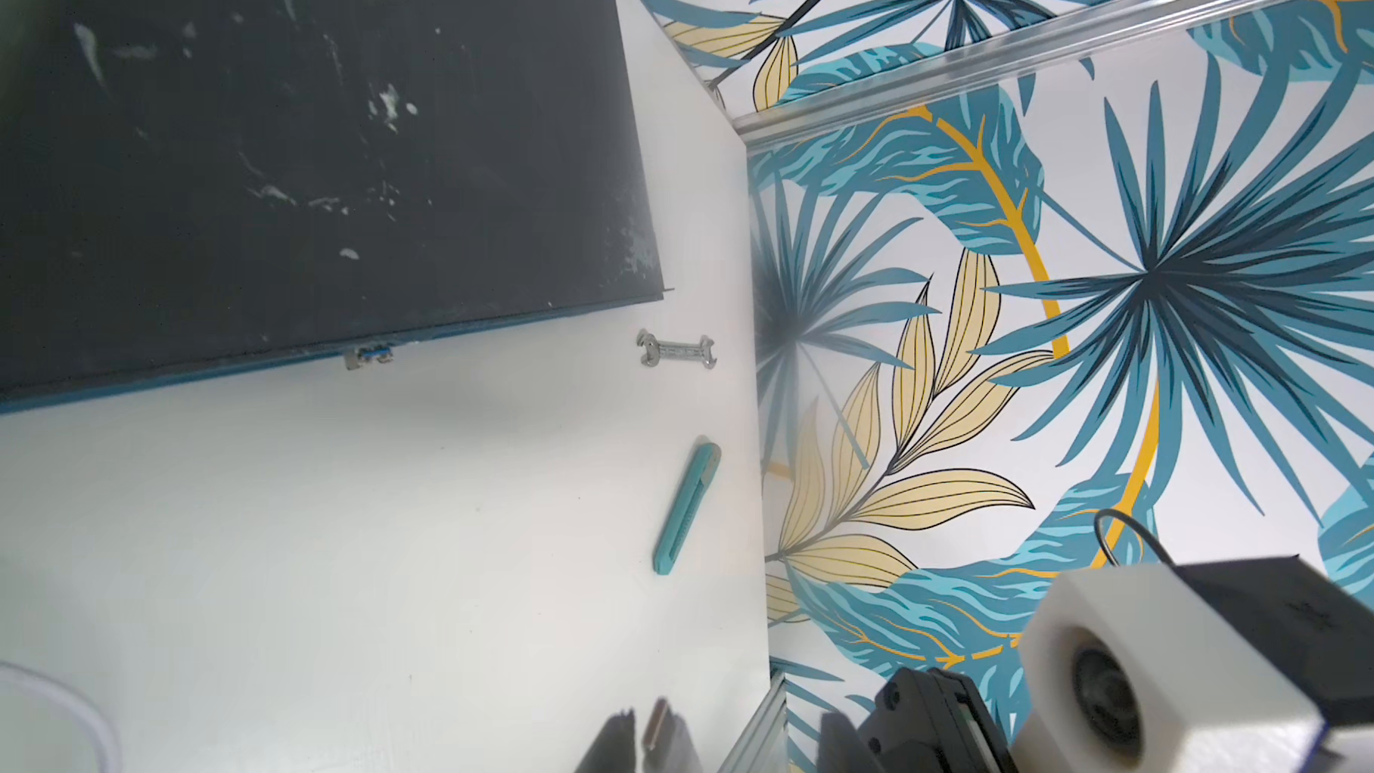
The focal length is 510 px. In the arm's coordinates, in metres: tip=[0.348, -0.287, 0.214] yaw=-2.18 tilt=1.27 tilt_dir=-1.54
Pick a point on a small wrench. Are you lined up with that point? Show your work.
Small wrench: at (657, 348)
Where the gripper would land if it went straight down: (725, 733)
Error right in the image ≈ 0.294 m, ignoring height (the point only appears left of the landing spot because of the viewpoint)
Error up in the image ≈ 0.180 m
Image right, in the arm's axes = (cos(yaw), sin(yaw)) = (cos(-2.18), sin(-2.18)) = (-0.572, -0.820)
Image up, in the arm's axes = (-sin(yaw), cos(yaw)) = (0.820, -0.572)
Move = error right * image right + error up * image up = 0.294 * (-0.572, -0.820) + 0.180 * (0.820, -0.572) = (-0.021, -0.344) m
Target = tip + move = (0.348, -0.287) + (-0.021, -0.344) = (0.327, -0.631) m
Distance to move = sqrt((-0.021)^2 + (-0.344)^2) = 0.345 m
Lined up (within 0.02 m)? 0.345 >= 0.02, so no
